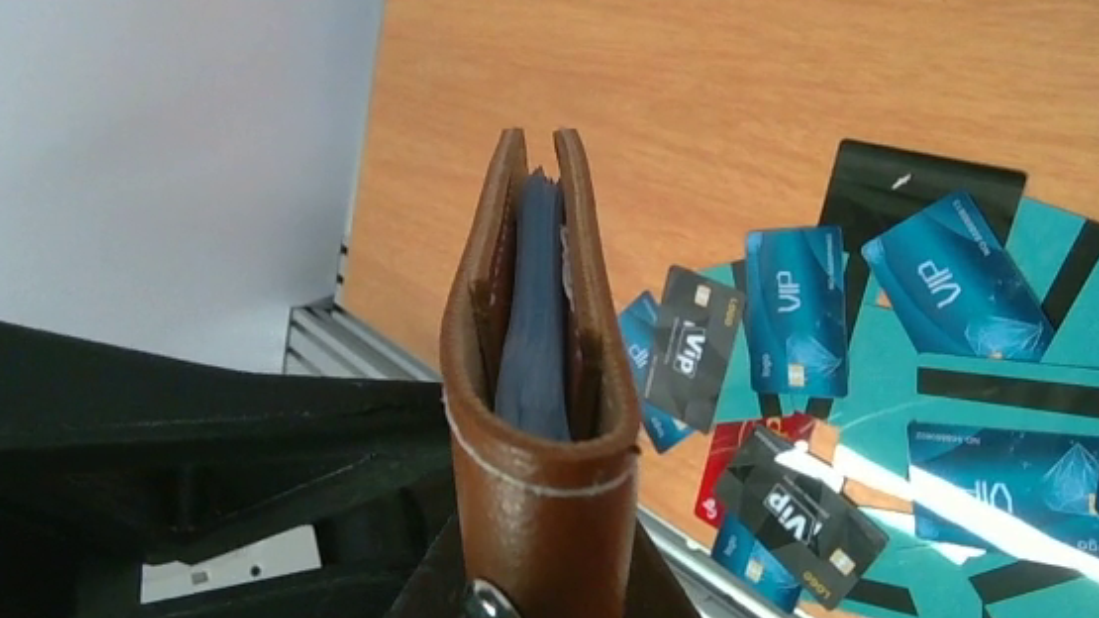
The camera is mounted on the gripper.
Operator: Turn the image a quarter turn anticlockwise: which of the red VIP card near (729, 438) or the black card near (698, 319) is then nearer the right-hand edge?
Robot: the red VIP card
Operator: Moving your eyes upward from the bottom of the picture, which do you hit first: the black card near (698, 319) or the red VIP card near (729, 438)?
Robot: the red VIP card
